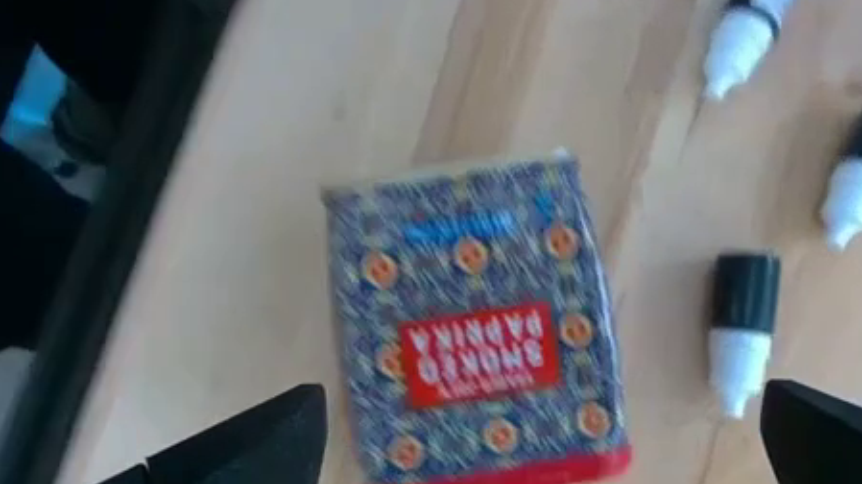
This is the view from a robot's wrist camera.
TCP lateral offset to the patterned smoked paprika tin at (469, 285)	Left 2 cm.
